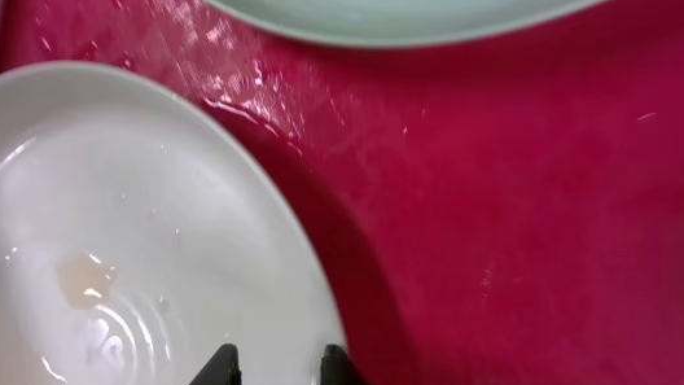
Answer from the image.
in gripper frame, up/down to the red tray at [482, 165]? Answer: Seen from the wrist camera, the red tray at [482, 165] sits off the gripper axis vertically, at 3.9 centimeters up.
sideways move needed to align with the red tray at [482, 165]? Answer: The arm's lateral step to align the jaws with the red tray at [482, 165] is 4.9 centimeters right.
The white plate at [96, 249] sits on which side of the fingers, left or right? Answer: The white plate at [96, 249] lies to the gripper's left.
Please estimate how far the red tray at [482, 165] lies ahead of the gripper tips along its pointing axis. Answer: The forward offset of the red tray at [482, 165] from the gripper's fingertips along the gripper's pointing direction is 2.5 centimeters.
Give the along-axis distance from the fingertip plane to the white plate at [96, 249]. Answer: To be level with the white plate at [96, 249], the gripper must still advance 4.7 centimeters.
